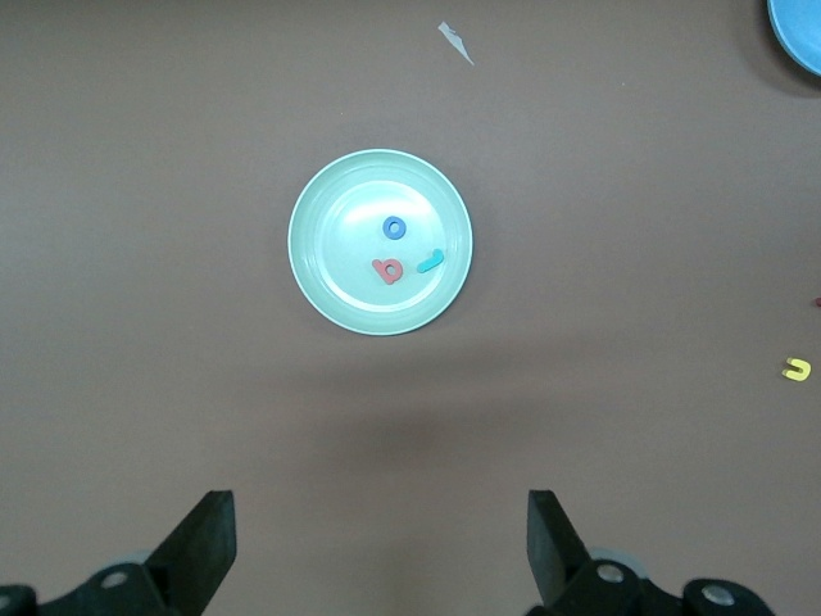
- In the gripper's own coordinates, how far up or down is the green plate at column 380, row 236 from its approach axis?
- 11.3 cm up
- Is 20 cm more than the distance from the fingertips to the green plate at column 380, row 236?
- No
